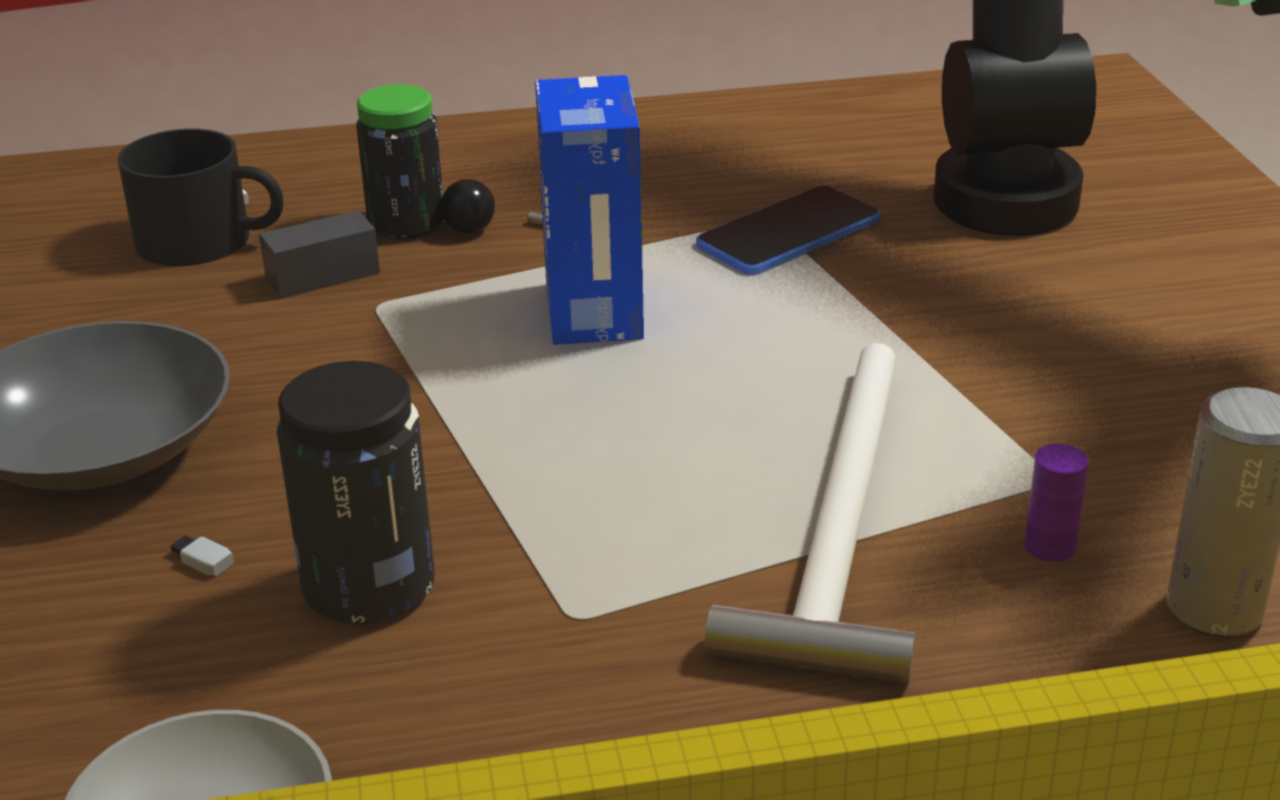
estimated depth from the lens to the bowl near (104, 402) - 1.18 m
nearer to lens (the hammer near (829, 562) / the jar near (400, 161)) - the hammer
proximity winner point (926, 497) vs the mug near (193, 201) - point (926, 497)
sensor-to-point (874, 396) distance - 1.13 m
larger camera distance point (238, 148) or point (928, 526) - point (238, 148)
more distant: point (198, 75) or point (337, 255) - point (198, 75)
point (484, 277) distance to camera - 1.33 m
